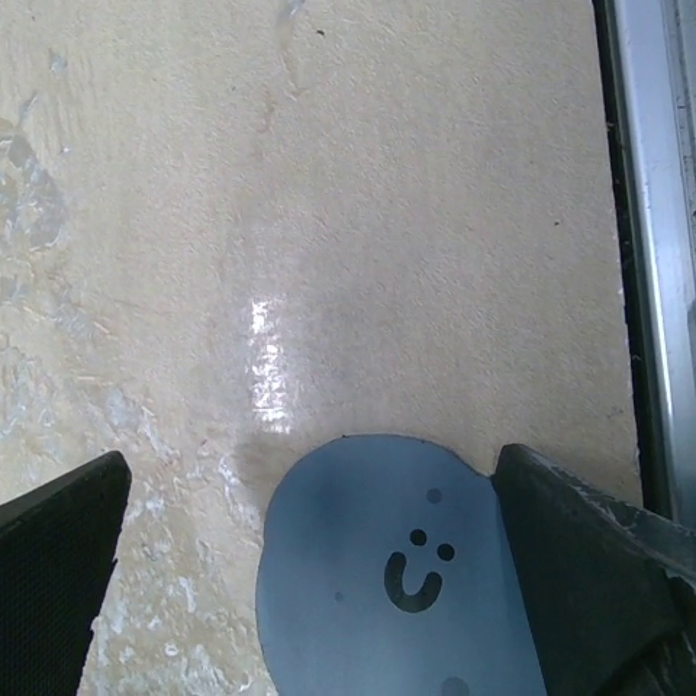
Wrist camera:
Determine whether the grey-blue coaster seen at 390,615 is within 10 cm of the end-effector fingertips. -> yes
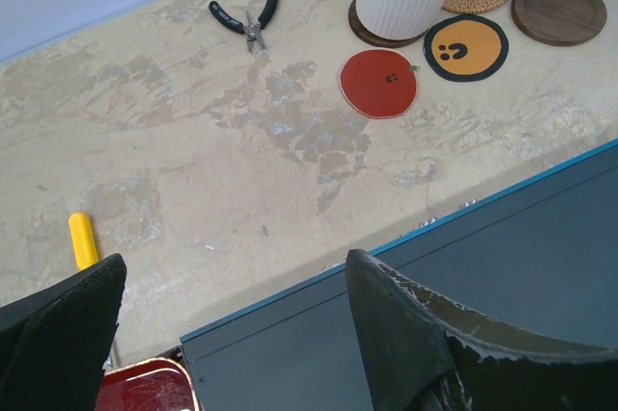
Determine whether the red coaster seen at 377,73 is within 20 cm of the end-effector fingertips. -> no
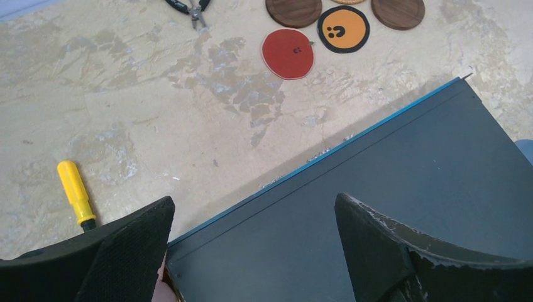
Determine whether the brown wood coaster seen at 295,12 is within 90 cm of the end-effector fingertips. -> yes
